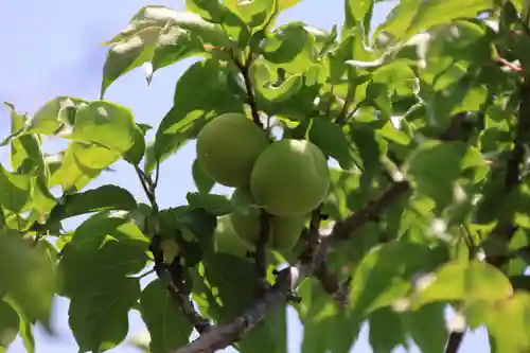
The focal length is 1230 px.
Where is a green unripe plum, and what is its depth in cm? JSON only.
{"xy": [252, 225], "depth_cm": 64.7}
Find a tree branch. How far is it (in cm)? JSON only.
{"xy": [287, 280], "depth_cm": 63.0}
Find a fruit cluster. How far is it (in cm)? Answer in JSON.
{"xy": [263, 178], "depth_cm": 60.8}
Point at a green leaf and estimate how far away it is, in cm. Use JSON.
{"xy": [193, 107], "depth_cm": 61.0}
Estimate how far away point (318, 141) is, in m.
0.626
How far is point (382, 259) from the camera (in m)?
0.496
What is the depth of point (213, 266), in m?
0.638
